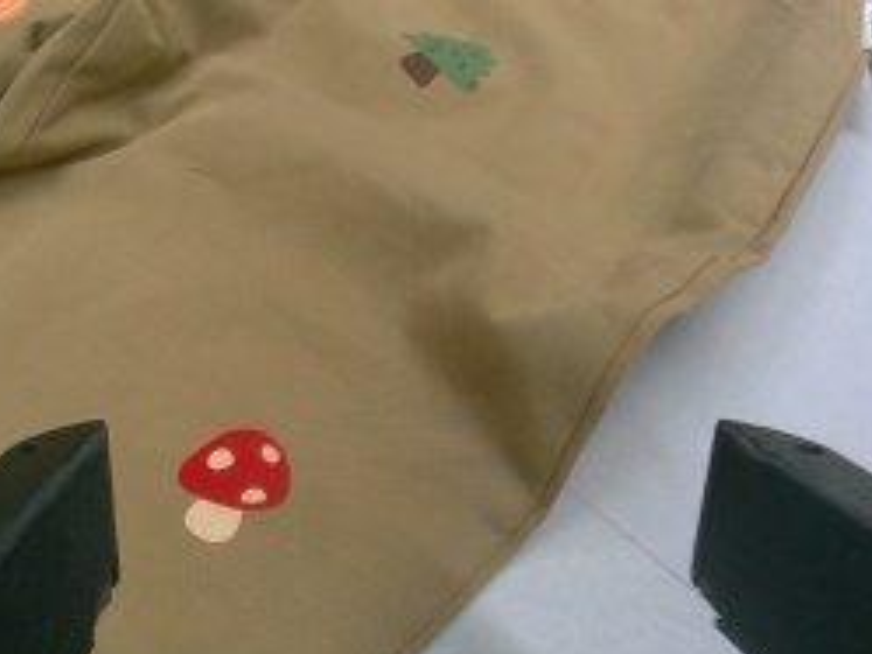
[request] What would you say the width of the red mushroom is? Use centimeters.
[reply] 2.5 centimetres
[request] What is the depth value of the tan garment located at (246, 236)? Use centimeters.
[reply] 19.6 centimetres
